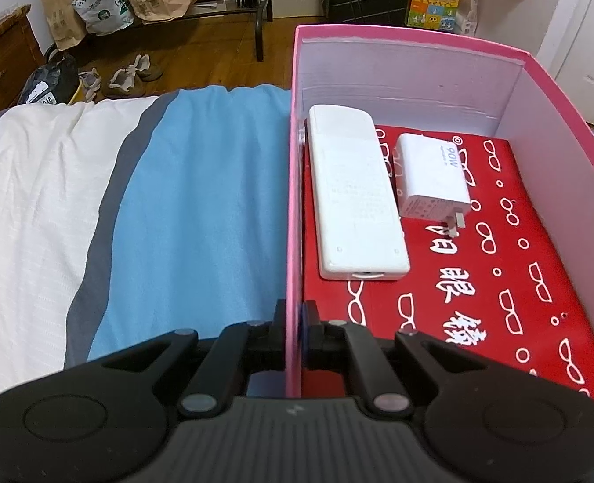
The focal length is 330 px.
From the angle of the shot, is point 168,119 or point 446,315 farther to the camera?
point 168,119

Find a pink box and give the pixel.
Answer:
(570, 143)

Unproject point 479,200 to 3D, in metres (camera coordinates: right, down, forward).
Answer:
(0.145, -0.032, 0.233)

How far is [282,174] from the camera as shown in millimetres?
282

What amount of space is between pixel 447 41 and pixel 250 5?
57.11 inches

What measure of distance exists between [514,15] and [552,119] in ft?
4.406

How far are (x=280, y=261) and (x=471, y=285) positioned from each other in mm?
138

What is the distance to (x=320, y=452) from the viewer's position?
4.9 centimetres

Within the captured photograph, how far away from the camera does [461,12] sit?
1.201 m

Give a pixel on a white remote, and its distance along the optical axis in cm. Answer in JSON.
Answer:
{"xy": [355, 192], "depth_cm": 20.9}

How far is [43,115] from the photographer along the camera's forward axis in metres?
0.339

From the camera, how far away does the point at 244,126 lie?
12.29 inches

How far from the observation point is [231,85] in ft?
3.416

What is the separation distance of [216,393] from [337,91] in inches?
9.99

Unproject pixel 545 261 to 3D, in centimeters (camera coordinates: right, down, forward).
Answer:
(19.5, 1.7, 20.4)

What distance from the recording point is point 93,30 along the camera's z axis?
96.0 centimetres

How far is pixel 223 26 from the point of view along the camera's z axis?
1276 millimetres

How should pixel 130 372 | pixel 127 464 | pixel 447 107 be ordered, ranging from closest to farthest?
pixel 127 464 → pixel 130 372 → pixel 447 107

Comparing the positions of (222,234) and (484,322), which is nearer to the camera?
(484,322)
